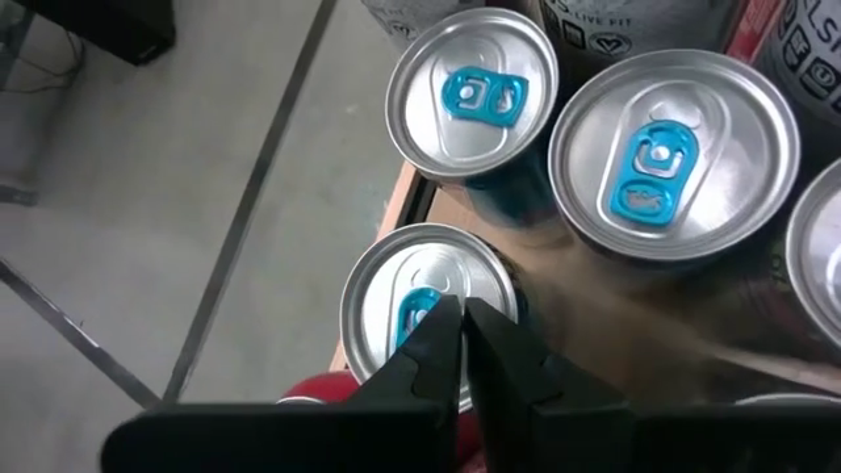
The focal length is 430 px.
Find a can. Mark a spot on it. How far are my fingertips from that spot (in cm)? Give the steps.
Where the fingertips would meet: pixel (463, 315), depth: about 11.0 cm
Can: pixel (430, 262), depth: about 11.5 cm
Forward = object depth - fingertip depth = 11.5 - 11.0 = 0.5 cm
Right of the fingertips: about -0.8 cm
Down from the fingertips: about -1.3 cm
Distance = sqrt(forward^2 + right^2 + down^2) = sqrt(0.5^2 + (-0.8)^2 + (-1.3)^2) = 1.6 cm
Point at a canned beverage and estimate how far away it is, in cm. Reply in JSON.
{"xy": [471, 93], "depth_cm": 11.7}
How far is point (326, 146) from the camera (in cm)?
144.0
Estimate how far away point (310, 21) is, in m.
1.583
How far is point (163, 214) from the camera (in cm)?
171.9
